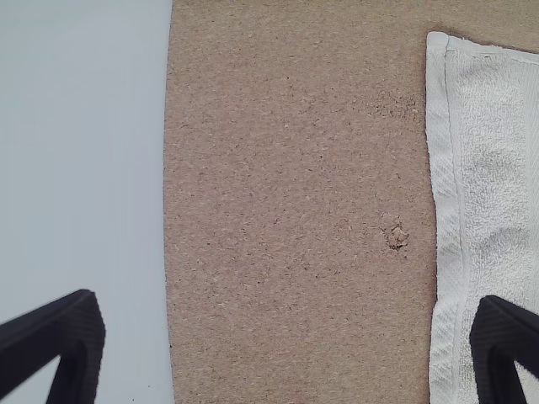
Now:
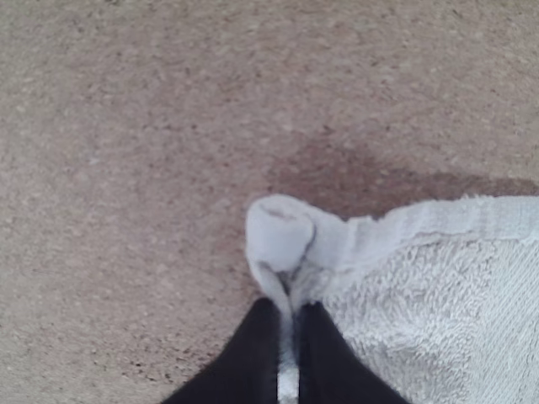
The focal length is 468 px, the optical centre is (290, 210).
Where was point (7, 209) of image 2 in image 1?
[318, 36]
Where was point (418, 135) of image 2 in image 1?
[468, 25]
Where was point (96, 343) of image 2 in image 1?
[356, 96]
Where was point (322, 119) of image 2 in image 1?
[439, 17]
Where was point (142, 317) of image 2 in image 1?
[381, 81]
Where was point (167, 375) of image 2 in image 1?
[390, 112]
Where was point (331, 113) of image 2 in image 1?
[441, 16]
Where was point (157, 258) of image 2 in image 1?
[389, 56]
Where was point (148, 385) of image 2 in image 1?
[380, 118]
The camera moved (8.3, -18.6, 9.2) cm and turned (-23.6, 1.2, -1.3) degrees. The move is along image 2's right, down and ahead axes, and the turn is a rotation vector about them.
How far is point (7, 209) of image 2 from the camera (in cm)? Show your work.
In image 1: (318, 36)
Lens distortion: too large to triangulate
Estimated depth ≈ 9.2 cm
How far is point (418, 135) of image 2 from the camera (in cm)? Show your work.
In image 1: (468, 25)
Lens distortion: too large to triangulate
Estimated depth ≈ 9.0 cm
